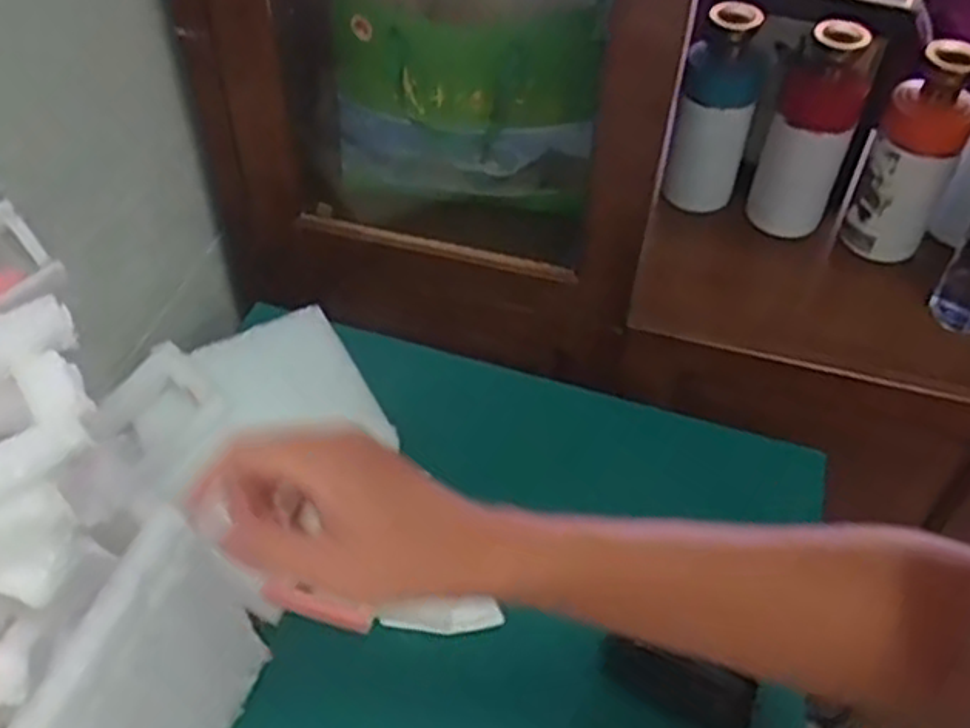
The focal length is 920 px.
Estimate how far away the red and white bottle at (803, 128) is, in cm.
92.7
